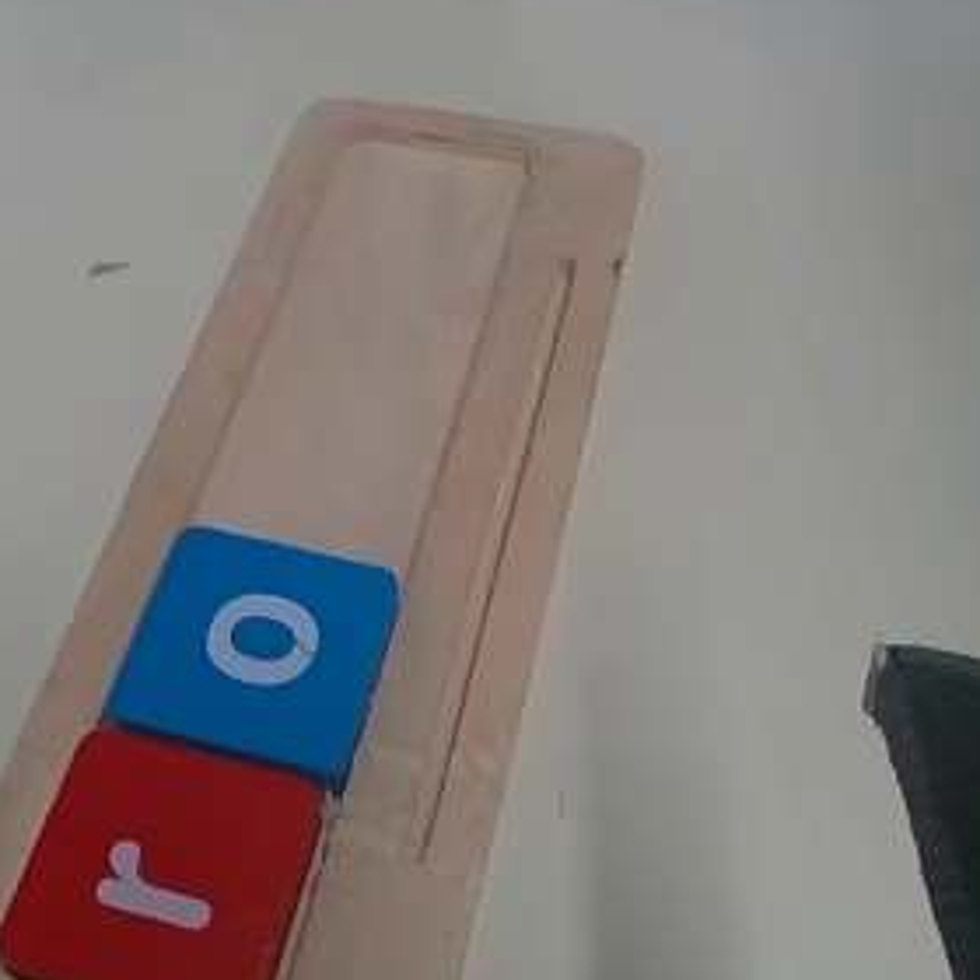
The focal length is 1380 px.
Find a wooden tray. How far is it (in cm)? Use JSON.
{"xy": [393, 365], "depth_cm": 19.0}
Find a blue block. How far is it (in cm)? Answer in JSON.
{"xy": [264, 638], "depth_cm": 15.6}
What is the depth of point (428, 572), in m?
0.165
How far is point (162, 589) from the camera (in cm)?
16.1
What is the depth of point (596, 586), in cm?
16.9
